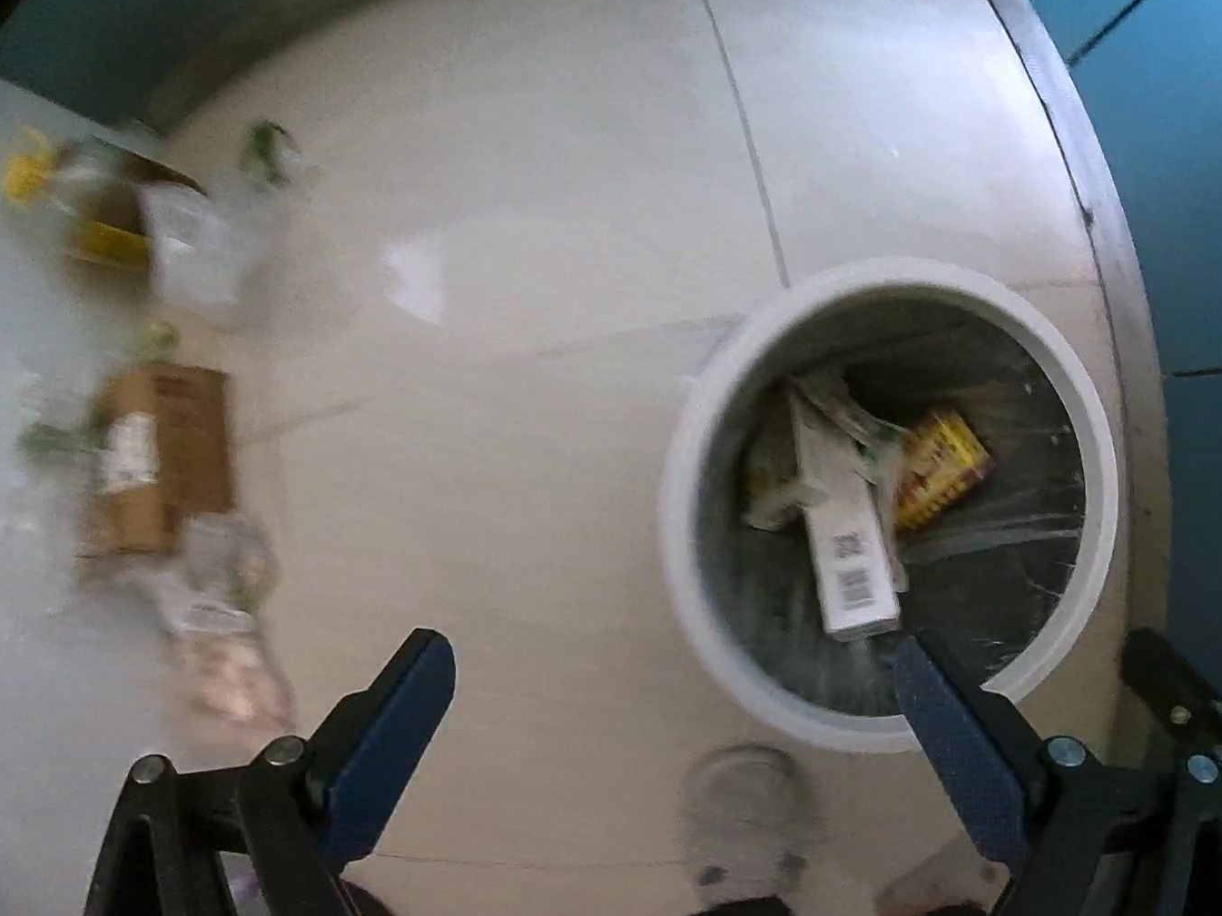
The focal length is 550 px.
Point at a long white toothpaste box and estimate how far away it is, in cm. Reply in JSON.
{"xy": [855, 593], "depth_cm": 33.7}
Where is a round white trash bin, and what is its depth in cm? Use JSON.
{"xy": [850, 310], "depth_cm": 27.3}
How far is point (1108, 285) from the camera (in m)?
0.45
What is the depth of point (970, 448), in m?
0.34
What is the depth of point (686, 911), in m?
0.55
